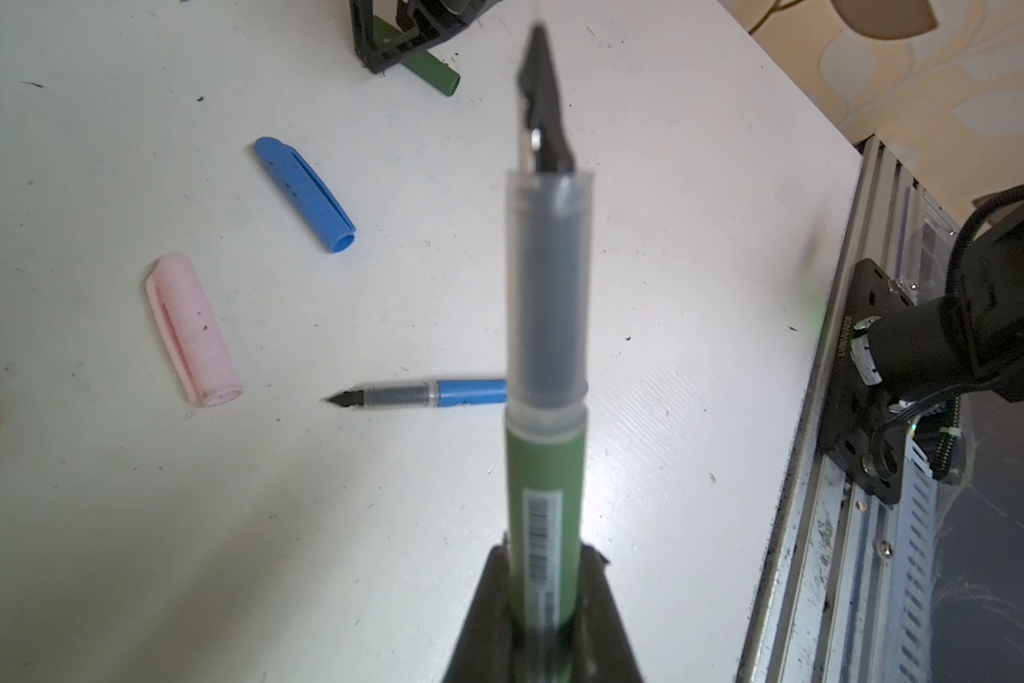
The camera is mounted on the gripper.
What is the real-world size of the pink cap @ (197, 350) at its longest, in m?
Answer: 0.059
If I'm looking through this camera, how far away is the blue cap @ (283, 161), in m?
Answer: 0.201
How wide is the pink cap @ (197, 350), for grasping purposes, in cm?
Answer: 2.1
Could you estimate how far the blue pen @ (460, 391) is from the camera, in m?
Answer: 0.200
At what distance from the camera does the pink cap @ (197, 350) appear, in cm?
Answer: 16.4
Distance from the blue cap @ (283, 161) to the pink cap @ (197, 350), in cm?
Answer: 8.8
